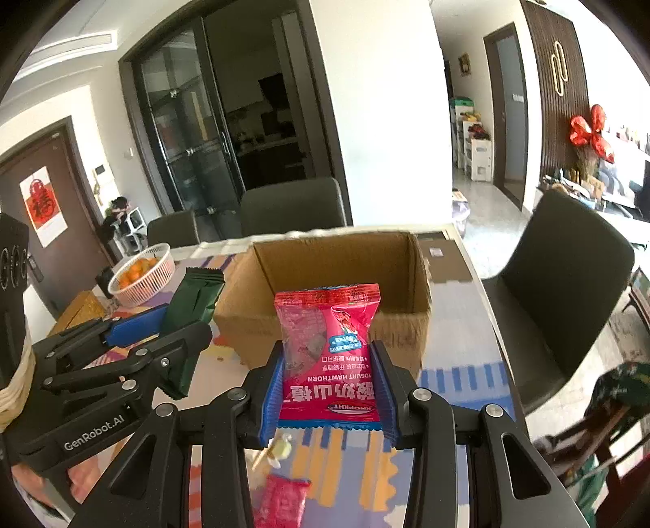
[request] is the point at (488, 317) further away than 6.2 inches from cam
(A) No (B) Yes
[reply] (B) Yes
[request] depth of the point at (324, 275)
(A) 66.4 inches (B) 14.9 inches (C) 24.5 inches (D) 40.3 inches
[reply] (B) 14.9 inches
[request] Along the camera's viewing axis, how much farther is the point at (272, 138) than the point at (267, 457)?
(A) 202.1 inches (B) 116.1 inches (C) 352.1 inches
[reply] (B) 116.1 inches
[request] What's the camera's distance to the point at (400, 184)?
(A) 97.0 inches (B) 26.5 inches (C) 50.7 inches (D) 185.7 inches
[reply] (C) 50.7 inches
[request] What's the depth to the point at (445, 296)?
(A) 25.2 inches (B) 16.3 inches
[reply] (B) 16.3 inches
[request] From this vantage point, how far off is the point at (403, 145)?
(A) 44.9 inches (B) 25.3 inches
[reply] (A) 44.9 inches
